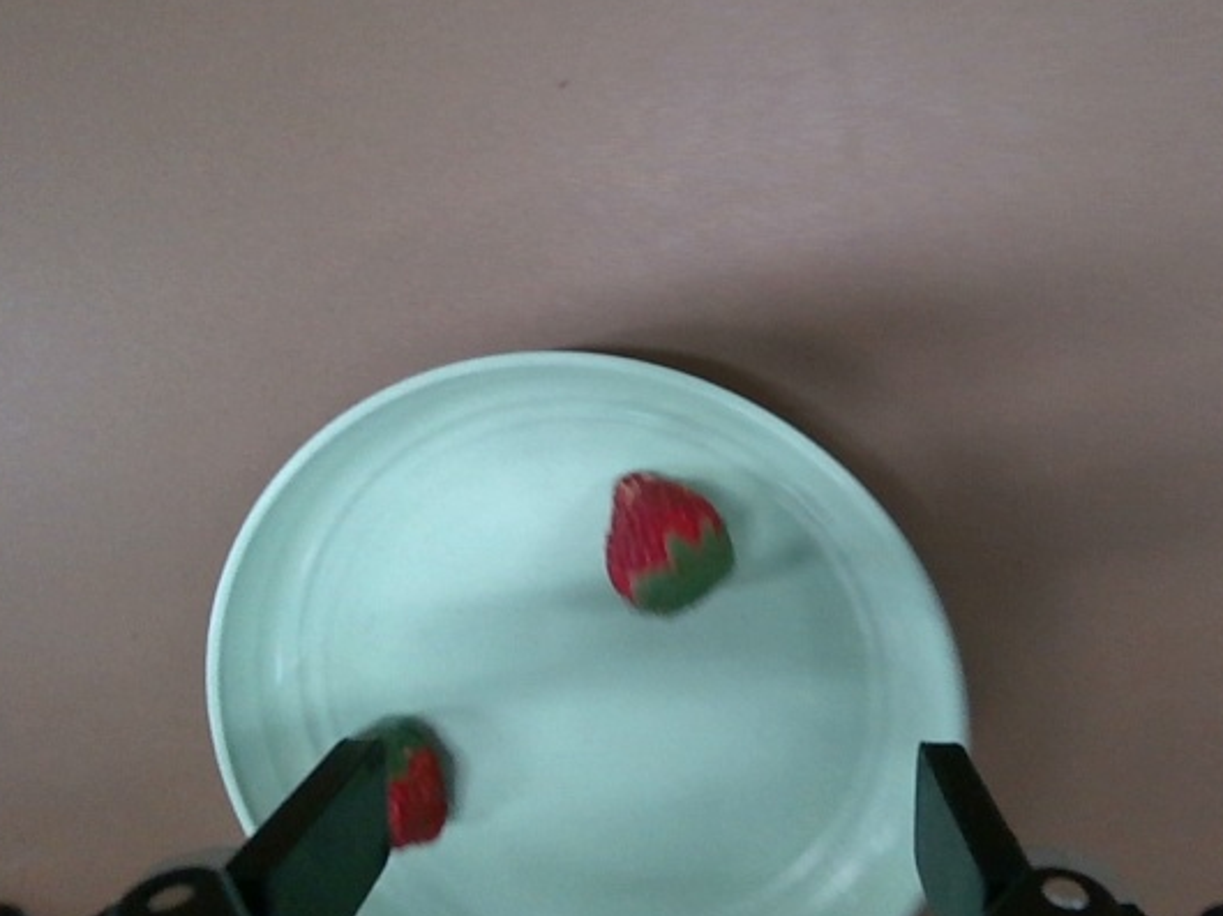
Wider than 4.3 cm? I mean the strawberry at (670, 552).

no

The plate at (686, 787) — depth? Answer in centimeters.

24.8

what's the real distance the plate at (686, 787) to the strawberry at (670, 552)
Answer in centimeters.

8.0

